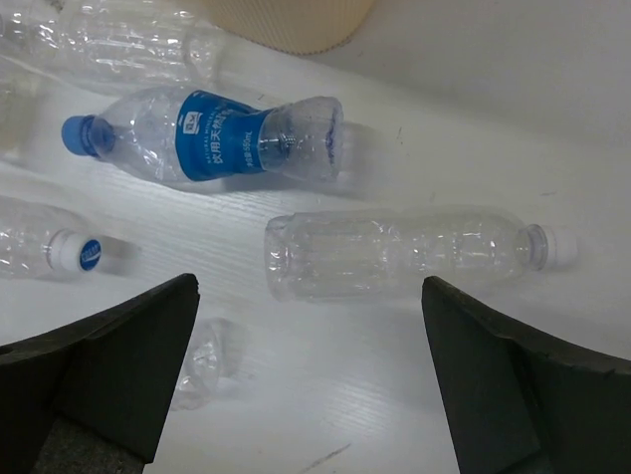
(1) How much more remote from the camera is pixel (x=586, y=320) than the blue-labelled bottle at (x=210, y=137)?
Solution: approx. 4.3cm
(2) For this image, determine the depth of pixel (x=514, y=255).
Solution: approx. 29.9cm
(3) what depth is the table at (x=394, y=397) at
Solution: approx. 30.8cm
